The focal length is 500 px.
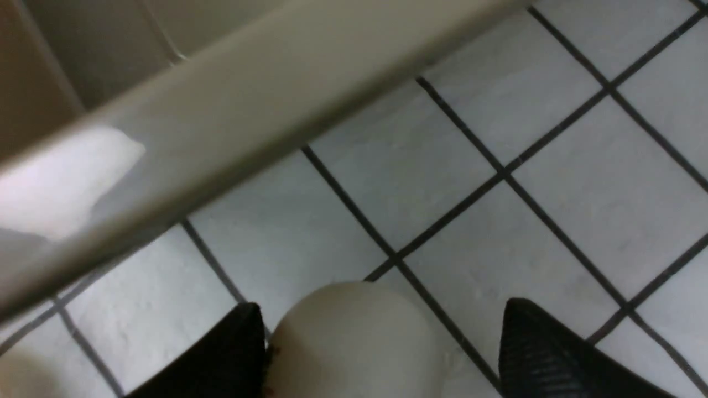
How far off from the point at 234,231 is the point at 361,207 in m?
0.035

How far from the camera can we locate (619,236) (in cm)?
13.4

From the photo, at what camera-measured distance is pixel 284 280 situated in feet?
0.440

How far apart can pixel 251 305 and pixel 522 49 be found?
0.340ft

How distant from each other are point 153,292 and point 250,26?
0.103 m

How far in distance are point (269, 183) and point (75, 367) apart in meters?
0.069

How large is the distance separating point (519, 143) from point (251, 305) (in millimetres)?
84

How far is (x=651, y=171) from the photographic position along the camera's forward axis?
5.41 inches

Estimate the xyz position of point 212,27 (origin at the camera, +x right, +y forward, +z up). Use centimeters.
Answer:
(-4.5, 14.9, 5.3)

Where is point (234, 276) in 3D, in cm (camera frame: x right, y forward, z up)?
(-3.5, 13.5, -1.9)

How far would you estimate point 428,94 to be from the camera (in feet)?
0.472

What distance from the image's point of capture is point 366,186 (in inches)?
5.47

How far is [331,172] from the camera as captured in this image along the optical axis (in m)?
0.140

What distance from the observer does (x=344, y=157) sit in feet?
0.462

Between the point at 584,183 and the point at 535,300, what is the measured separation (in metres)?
0.035

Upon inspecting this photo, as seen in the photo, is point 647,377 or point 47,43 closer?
point 647,377

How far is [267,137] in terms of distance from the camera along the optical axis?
0.168ft

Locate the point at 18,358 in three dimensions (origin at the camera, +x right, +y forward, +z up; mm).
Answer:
(-91, 132, -40)

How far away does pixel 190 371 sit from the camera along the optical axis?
0.085 metres
